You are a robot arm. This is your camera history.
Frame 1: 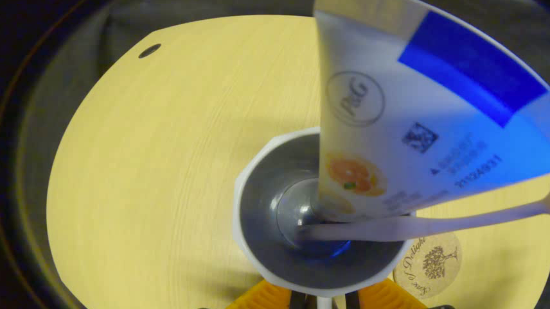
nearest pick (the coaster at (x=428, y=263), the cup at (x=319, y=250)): the cup
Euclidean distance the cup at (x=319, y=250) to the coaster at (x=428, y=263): 16.1 centimetres
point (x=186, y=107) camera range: 26.5 centimetres
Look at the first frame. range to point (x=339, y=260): 10.9 centimetres
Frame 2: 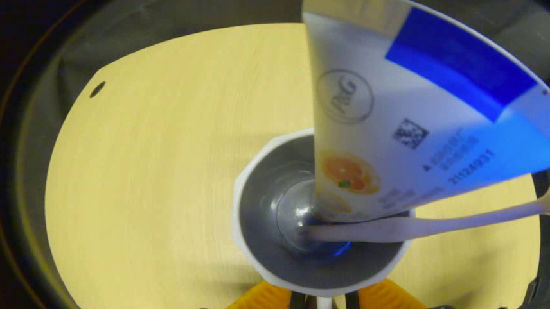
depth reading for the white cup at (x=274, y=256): 10.2 centimetres
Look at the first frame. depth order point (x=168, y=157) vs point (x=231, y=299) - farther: point (x=168, y=157)
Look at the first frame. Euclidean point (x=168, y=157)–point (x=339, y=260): 22.6 centimetres
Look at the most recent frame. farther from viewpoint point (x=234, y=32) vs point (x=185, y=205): point (x=234, y=32)
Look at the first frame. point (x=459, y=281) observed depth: 13.3 centimetres
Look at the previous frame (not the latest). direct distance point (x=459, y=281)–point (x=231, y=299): 29.0 centimetres
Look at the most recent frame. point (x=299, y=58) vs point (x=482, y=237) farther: point (x=299, y=58)
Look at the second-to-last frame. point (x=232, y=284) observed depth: 16.7 centimetres
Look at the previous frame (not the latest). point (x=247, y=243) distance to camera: 8.9 centimetres
